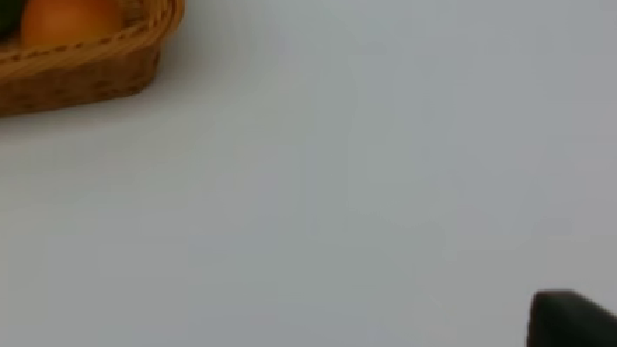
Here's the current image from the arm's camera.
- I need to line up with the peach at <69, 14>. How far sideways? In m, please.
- Probably 0.076 meters left.
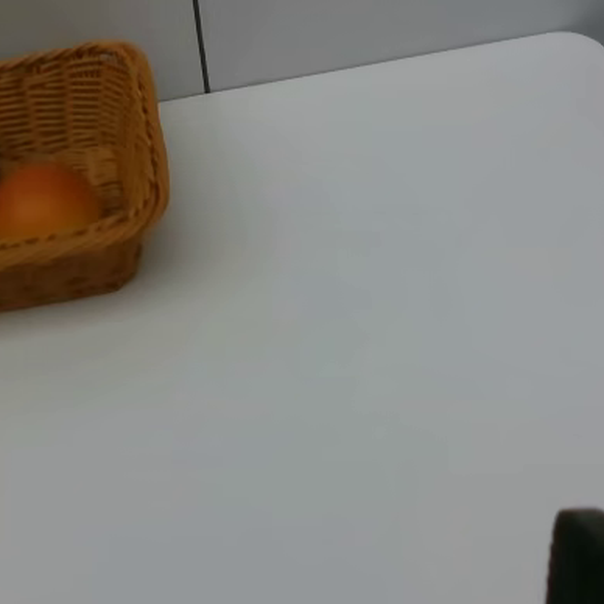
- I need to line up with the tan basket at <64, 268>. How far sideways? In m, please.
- Probably 0.061 meters left.
